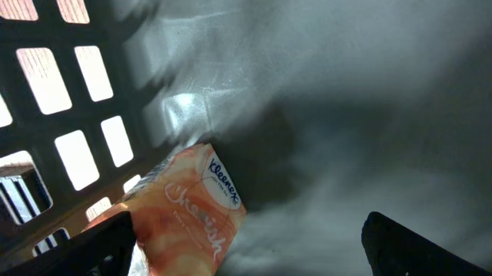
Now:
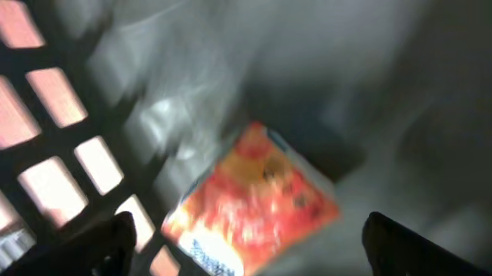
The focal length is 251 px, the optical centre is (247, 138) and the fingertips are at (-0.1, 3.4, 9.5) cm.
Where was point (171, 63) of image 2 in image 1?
[203, 62]
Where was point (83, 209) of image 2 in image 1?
[97, 179]
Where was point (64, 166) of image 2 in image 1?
[86, 140]
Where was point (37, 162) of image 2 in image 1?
[65, 133]
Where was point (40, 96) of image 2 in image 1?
[77, 71]
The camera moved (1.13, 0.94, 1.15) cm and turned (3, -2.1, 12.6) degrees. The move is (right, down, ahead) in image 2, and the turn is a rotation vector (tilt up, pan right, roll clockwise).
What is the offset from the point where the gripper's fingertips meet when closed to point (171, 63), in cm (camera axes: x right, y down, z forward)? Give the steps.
Same point in image 1: (203, 62)
Lens distortion: small
Corrected for the turn = (203, 62) rotated by (-3, 2.1, -12.6) degrees = (199, 87)
Disparity in x = 199 - 171 = 28 px
Pixels from centre = 199 - 247 = -48 px
Depth = (focal length * move right - pixels from centre * move ahead) / disparity = (251 * 1.13 - (-48) * 1.15) / 28 = (283.63 - (-55.2)) / 28 = 338.83 / 28 = 12.1 cm
Right of the camera = (x - centre x) * depth / focal length = (171 - 247) * 12.1 / 251 = -3.7 cm
Down from the camera = (y - centre y) * depth / focal length = (63 - 138) * 12.1 / 251 = -3.6 cm
Offset = (right, down, depth) - fingertips = (-3.7, -3.6, 12.1) - (-0.1, 3.4, 9.5) = (-3.6, -7.0, 2.6) cm
Between the fingers? no
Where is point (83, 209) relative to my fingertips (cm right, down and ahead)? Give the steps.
Same point in image 1: (97, 179)
Lens distortion: small
Corrected for the turn = (97, 179) rotated by (-3, 2.1, -12.6) degrees = (121, 222)
Disparity in x = 121 - 83 = 38 px
Pixels from centre = 121 - 247 = -126 px
Depth = (focal length * move right - pixels from centre * move ahead) / disparity = (251 * 1.13 - (-126) * 1.15) / 38 = (283.63 - (-144.9)) / 38 = 428.53 / 38 = 11.3 cm
Right of the camera ~ -7.5 cm
Down from the camera ~ 3.3 cm
Offset = (right, down, depth) - fingertips = (-7.5, 3.3, 11.3) - (-0.1, 3.4, 9.5) = (-7.4, -0.1, 1.8) cm
Between the fingers? no
